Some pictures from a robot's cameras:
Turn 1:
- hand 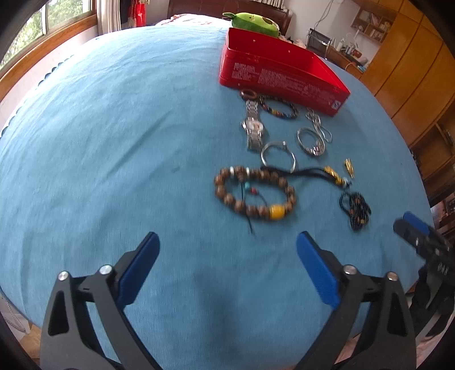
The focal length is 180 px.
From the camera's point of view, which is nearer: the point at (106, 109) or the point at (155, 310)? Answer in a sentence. I'd say the point at (155, 310).
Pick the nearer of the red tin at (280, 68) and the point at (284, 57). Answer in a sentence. The red tin at (280, 68) sits closer.
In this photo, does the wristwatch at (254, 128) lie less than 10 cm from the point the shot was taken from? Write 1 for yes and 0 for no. 0
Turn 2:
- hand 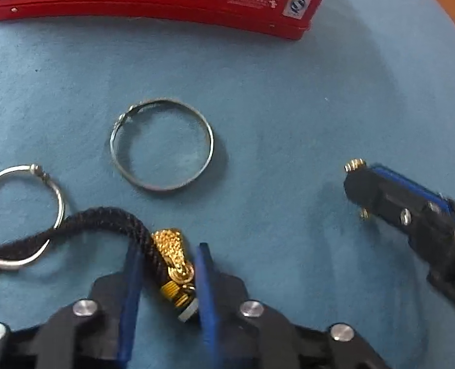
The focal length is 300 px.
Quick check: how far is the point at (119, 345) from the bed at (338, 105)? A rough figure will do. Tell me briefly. Roughly 19 cm in a straight line.
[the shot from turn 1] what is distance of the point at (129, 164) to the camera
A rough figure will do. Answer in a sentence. It's 16 cm away.
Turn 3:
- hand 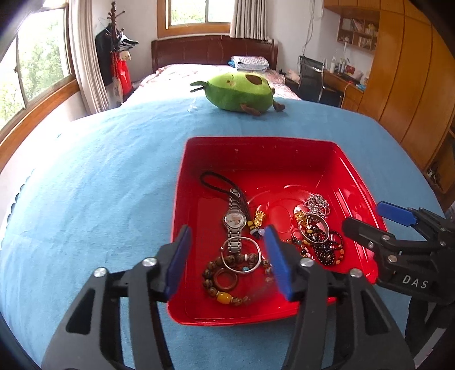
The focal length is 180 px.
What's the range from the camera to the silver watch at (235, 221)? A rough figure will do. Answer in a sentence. I'd estimate 22 cm.
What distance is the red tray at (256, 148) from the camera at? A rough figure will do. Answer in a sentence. It's about 26 cm away.
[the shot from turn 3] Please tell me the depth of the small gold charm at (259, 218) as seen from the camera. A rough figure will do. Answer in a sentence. The camera is 23 cm from the small gold charm at (259, 218).
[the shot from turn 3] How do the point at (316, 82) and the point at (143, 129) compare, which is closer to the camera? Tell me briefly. Going with the point at (143, 129).
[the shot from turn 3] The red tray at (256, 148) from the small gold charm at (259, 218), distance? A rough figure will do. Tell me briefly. 11 cm
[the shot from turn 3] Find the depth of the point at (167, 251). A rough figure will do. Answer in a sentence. I'd estimate 9 cm.
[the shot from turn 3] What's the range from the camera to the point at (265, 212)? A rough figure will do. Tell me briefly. Approximately 24 cm.
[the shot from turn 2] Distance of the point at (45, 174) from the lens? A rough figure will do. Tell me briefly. 11 cm or so.
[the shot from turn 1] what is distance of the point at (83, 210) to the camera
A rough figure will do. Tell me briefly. Around 13 cm.
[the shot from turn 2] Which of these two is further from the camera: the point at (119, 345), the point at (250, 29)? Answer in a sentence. The point at (250, 29) is more distant.
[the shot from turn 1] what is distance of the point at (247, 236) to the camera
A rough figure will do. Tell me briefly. 16 cm or so.
